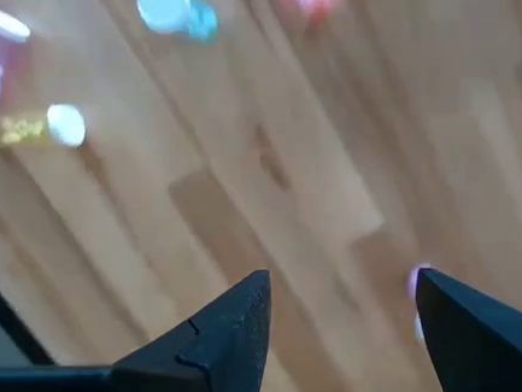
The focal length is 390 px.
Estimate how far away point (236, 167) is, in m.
0.284
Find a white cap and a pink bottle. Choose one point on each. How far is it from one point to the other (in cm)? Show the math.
White cap: at (65, 116), depth ≈ 27.6 cm
Pink bottle: at (0, 36), depth ≈ 26.4 cm
Difference across the image ≈ 6.3 cm
Depth difference = 27.6 - 26.4 = 1.2 cm
Distance = √(difference across the image² + depth difference²) = √(6.3² + 1.2²) = 6.4 cm
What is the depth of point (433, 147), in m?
0.270
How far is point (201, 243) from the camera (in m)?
0.302
